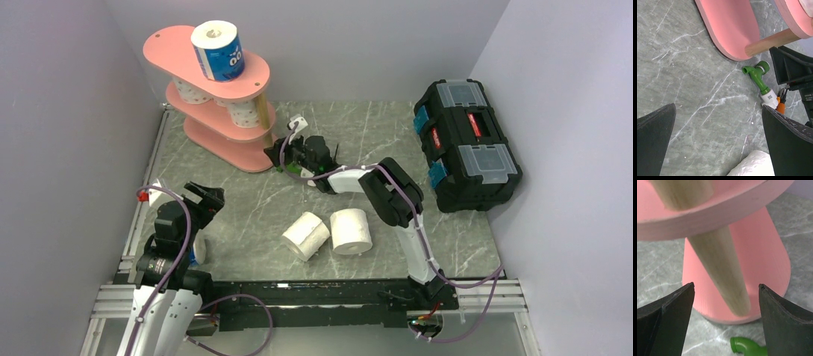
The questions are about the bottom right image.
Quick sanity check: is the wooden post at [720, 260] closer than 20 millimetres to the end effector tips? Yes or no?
No.
